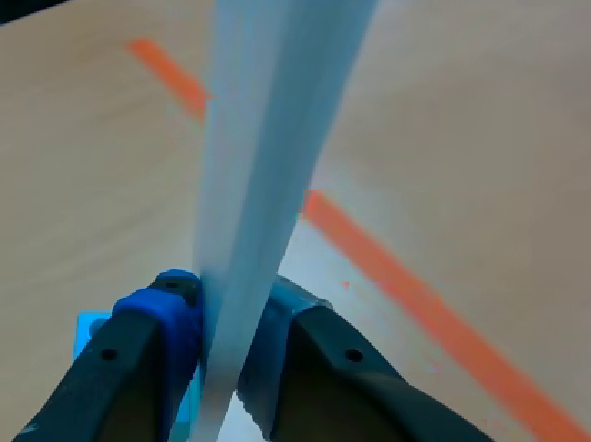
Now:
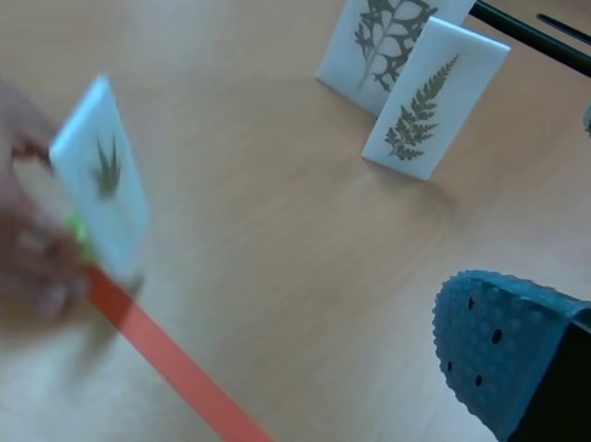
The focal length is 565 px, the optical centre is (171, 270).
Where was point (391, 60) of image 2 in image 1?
out of view
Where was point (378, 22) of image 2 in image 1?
out of view
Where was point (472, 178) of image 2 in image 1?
out of view
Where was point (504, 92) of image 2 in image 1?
out of view
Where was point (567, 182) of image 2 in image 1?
out of view
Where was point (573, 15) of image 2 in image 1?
out of view
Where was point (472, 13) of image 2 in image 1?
out of view
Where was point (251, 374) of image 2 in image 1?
out of view
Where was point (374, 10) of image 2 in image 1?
out of view
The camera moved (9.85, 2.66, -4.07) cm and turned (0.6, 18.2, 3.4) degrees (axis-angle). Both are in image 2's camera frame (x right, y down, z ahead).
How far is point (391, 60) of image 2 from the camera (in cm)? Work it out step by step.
Same point in image 1: out of view, so can't triangulate
Estimated depth ≈ 45.4 cm
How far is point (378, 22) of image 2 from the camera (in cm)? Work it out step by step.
Same point in image 1: out of view, so can't triangulate
Estimated depth ≈ 44.6 cm
